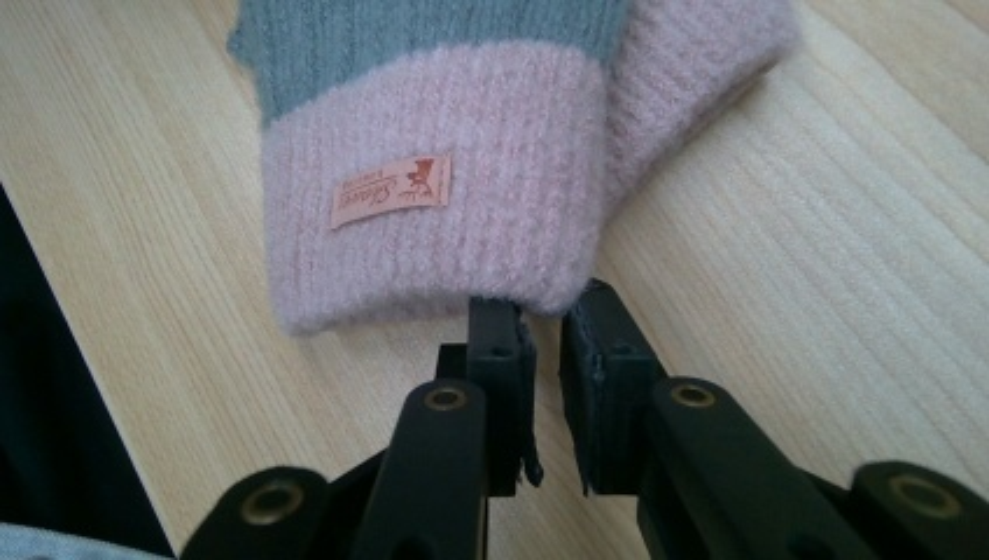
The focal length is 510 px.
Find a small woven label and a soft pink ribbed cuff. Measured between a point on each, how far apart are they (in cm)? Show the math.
Small woven label: at (390, 194), depth ≈ 11.0 cm
Soft pink ribbed cuff: at (444, 199), depth ≈ 10.6 cm
Difference in the image plane ≈ 1.2 cm
Depth difference = 11.0 - 10.6 = 0.4 cm
Total distance = √(difference in the image plane² + depth difference²) = √(1.2² + 0.4²) = 1.3 cm
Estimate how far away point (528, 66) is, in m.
0.107
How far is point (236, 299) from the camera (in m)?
0.139
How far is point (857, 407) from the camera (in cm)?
10.8
